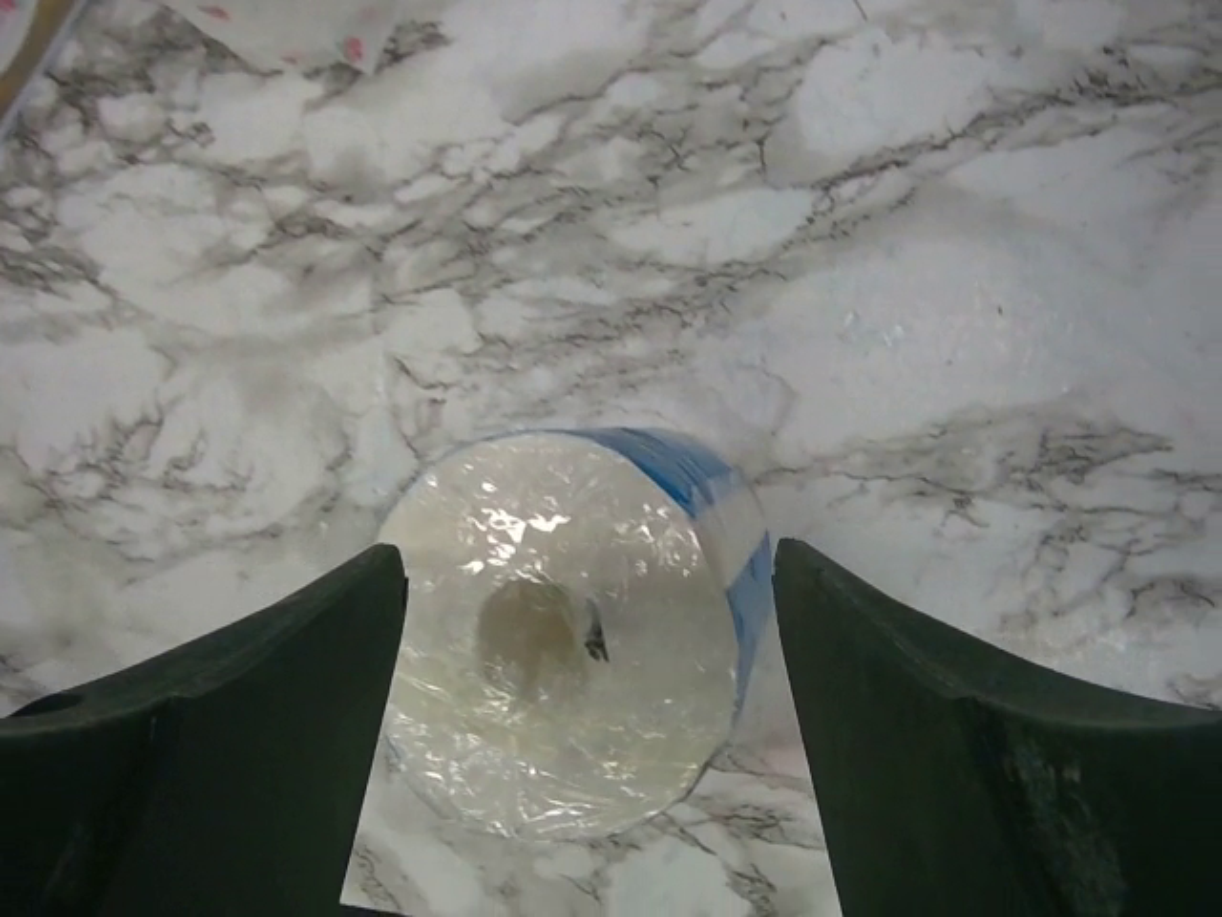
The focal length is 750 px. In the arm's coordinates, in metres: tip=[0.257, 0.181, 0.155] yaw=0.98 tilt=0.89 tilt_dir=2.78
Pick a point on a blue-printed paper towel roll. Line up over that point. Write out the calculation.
Blue-printed paper towel roll: at (592, 564)
Going straight down, the gripper lands at: (634, 539)
Offset right in the image: about -0.010 m
Offset up in the image: about -0.007 m
Image right, in the arm's axes = (cos(yaw), sin(yaw)) = (cos(0.98), sin(0.98)) = (0.557, 0.830)
Image up, in the arm's axes = (-sin(yaw), cos(yaw)) = (-0.830, 0.557)
Move = offset right * image right + offset up * image up = -0.010 * (0.557, 0.830) + (-0.007) * (-0.830, 0.557) = (0.000, -0.012) m
New position = tip + move = (0.257, 0.181) + (0.000, -0.012) = (0.257, 0.169) m
Length of the move = sqrt(0.000^2 + (-0.012)^2) = 0.012 m
Lined up to begin with (within 0.02 m)? 0.012 < 0.02, so yes
